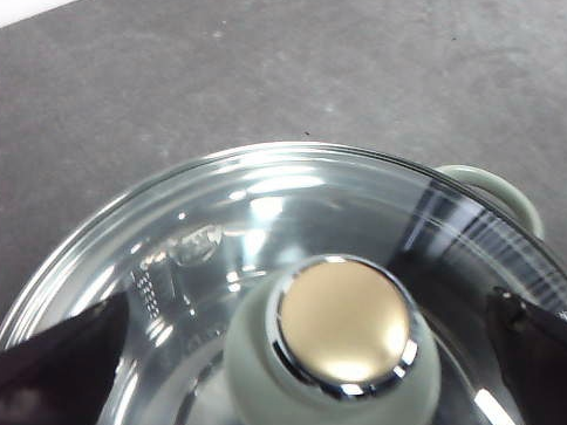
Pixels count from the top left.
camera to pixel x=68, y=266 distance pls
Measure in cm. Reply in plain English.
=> Pixel x=68, y=266 sits 23.3 cm from the camera.
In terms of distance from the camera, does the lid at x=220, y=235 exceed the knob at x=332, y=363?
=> yep
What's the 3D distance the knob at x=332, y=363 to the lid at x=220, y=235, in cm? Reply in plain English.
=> Taking depth into account, the knob at x=332, y=363 and the lid at x=220, y=235 are 12.7 cm apart.
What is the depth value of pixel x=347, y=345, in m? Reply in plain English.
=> From where the picture was taken, pixel x=347, y=345 is about 0.156 m away.
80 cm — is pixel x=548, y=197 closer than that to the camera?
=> yep
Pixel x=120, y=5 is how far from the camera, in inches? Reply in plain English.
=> Pixel x=120, y=5 appears at a camera distance of 22.5 in.
